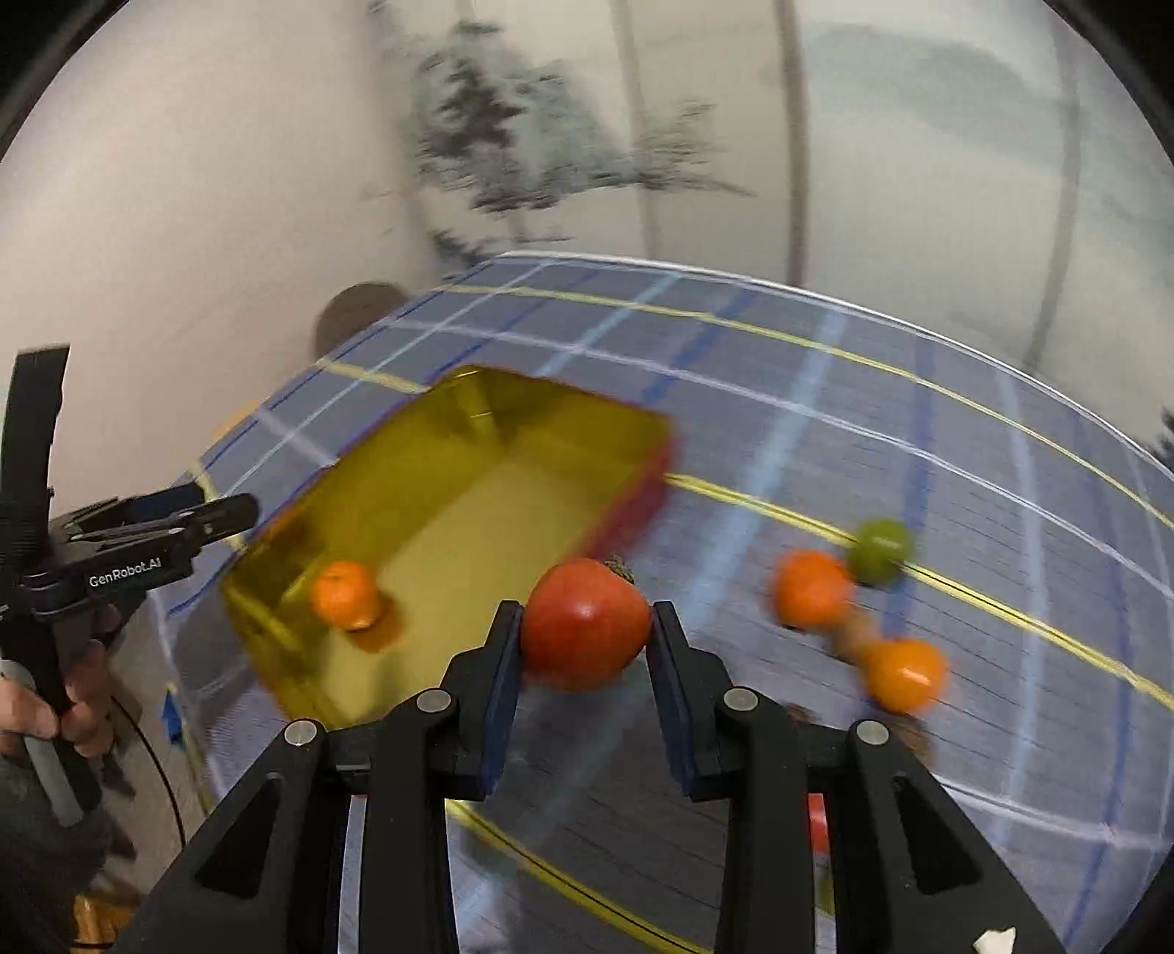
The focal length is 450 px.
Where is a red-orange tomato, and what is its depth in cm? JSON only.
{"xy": [585, 621], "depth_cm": 10.1}
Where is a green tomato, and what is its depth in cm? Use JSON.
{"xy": [882, 548], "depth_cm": 18.1}
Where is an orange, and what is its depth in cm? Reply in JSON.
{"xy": [813, 584], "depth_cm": 17.8}
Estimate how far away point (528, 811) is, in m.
0.15
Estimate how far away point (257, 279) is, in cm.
113.8
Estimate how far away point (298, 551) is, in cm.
23.9
